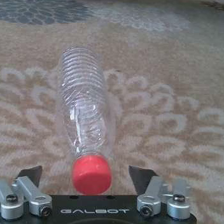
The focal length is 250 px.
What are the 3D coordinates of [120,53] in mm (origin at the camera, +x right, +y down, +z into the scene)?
(16, -122, 527)

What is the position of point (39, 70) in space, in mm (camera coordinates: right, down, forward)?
(-120, -70, 403)

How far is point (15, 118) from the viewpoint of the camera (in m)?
0.293

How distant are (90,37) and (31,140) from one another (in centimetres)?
37.1

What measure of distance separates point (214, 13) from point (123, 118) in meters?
0.885

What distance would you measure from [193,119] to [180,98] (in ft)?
0.178

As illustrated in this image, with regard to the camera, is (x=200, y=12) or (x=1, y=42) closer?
(x=1, y=42)

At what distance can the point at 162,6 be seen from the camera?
1000 mm

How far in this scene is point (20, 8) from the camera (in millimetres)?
679

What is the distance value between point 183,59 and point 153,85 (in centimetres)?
16.3

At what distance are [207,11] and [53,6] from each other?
627 mm

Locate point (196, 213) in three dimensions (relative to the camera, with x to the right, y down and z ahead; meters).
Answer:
(0.076, 0.092, 0.238)

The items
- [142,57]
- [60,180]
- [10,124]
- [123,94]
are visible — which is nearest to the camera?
[60,180]

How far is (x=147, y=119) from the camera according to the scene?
34.5 centimetres

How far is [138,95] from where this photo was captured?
395 millimetres

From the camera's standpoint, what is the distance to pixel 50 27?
586mm

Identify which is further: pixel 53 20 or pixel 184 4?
pixel 184 4

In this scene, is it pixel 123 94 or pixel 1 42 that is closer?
pixel 123 94

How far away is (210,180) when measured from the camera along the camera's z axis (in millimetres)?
277

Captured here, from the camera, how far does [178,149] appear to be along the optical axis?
0.308m

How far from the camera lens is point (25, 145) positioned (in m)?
0.258

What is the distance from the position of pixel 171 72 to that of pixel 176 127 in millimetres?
176

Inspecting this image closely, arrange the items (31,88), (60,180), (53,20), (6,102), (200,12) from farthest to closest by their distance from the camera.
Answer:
(200,12) > (53,20) > (31,88) > (6,102) > (60,180)
